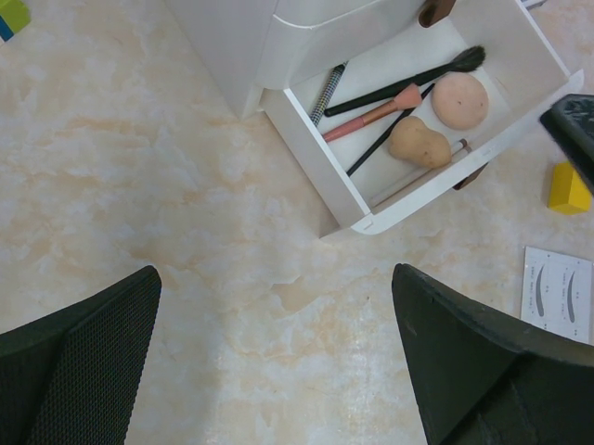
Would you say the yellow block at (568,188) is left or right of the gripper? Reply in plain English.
Right for the yellow block at (568,188).
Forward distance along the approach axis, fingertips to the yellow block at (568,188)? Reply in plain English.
Close to 0.20 metres.
